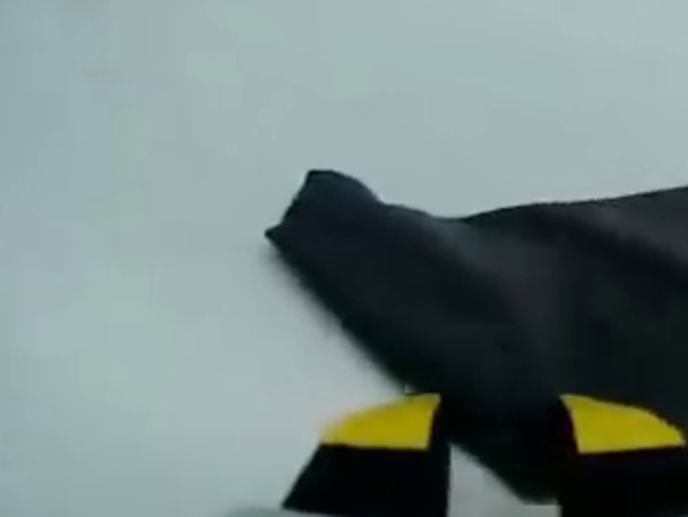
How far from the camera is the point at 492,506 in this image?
0.111m

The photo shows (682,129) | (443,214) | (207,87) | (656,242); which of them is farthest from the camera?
(207,87)

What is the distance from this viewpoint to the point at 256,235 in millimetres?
193

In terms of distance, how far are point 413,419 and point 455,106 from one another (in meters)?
0.179

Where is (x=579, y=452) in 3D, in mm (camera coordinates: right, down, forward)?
(44, 40, 85)

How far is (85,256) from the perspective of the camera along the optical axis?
19.3 cm

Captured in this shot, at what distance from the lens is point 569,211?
16.2cm

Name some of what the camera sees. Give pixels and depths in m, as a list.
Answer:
- long dark grey sleeve (668,302): 0.136 m
- white table (80,253): 0.195 m

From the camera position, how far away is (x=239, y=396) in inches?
5.66

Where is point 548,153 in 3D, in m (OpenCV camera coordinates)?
(0.091, -0.047, 0.205)

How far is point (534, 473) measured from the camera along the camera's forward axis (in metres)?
0.113

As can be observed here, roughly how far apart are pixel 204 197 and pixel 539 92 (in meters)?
0.182

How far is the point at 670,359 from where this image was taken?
12.4cm

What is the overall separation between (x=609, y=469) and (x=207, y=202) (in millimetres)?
183

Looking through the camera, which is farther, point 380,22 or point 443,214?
point 380,22

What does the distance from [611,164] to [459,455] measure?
0.149m

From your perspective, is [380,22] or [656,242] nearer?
[656,242]

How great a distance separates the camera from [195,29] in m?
0.364
